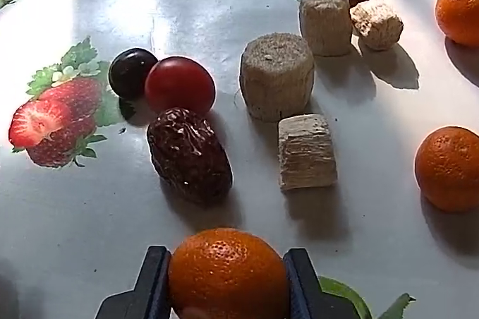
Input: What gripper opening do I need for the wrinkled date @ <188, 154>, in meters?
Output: about 0.027 m
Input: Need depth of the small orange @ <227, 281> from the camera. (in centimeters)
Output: about 10.0 cm
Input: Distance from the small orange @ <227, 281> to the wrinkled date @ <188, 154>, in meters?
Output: about 0.073 m
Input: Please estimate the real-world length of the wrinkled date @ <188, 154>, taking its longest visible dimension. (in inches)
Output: about 1.7 in
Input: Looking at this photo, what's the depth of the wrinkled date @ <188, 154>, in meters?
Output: about 0.165 m
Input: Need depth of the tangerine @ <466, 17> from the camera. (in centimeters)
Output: about 19.2 cm
